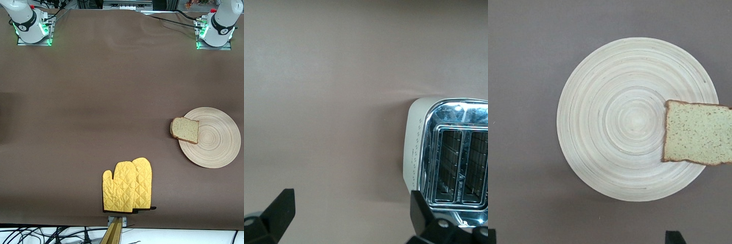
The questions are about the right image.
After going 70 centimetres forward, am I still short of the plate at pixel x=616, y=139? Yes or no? No.
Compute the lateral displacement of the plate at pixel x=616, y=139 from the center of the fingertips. Roughly 41 millimetres right for the plate at pixel x=616, y=139.
